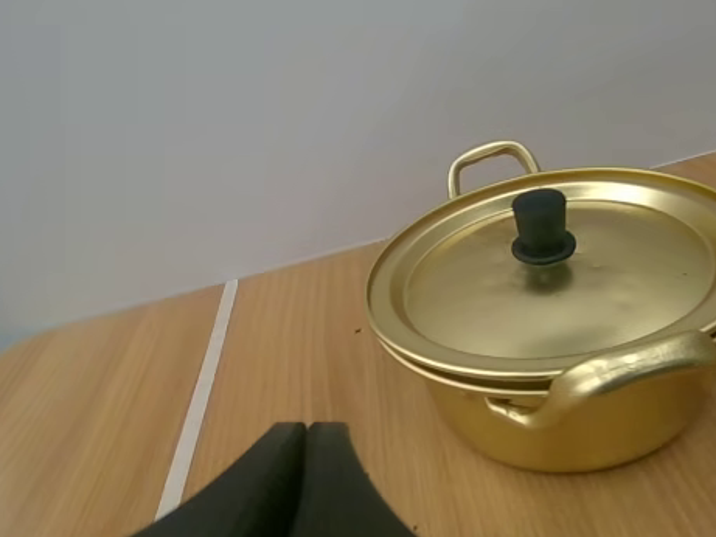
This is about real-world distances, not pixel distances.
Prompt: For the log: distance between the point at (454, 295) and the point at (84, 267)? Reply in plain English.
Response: Straight line: 0.354 meters.

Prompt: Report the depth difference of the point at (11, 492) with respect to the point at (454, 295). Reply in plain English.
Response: By about 0.084 meters.

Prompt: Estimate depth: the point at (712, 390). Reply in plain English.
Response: Close to 0.265 meters.

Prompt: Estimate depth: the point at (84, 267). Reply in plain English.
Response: I'd estimate 0.499 meters.

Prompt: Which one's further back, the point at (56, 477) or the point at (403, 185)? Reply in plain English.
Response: The point at (403, 185), it's more distant.

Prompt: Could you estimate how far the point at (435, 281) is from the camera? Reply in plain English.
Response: Depth: 0.284 meters.

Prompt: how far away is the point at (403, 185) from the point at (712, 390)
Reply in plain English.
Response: About 0.266 meters, straight-line.

